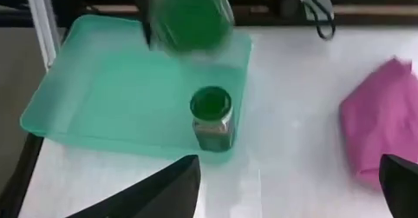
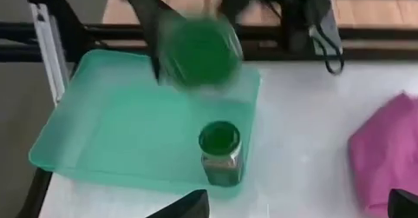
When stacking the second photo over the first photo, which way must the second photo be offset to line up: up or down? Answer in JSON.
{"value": "up"}
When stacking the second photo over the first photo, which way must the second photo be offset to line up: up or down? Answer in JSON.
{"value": "up"}
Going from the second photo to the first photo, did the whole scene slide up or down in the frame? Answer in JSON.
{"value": "up"}
